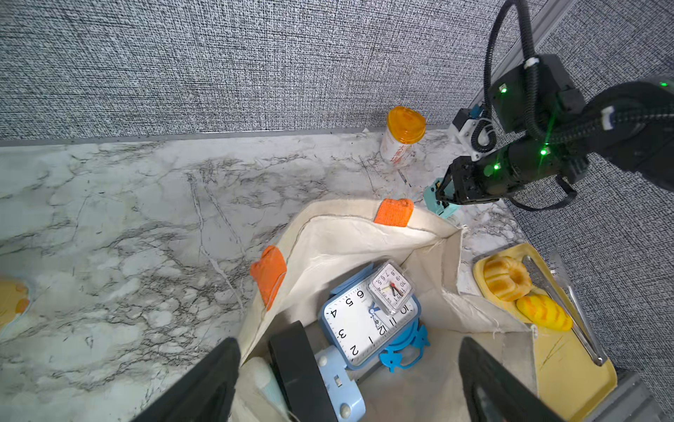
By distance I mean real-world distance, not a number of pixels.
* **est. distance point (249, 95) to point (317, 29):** 18.6 cm
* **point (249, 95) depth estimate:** 50.6 cm
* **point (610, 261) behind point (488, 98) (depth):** 23.9 cm
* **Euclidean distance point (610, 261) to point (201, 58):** 94.1 cm
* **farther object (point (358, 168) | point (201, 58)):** Point (358, 168)
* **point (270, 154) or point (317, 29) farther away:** Point (270, 154)
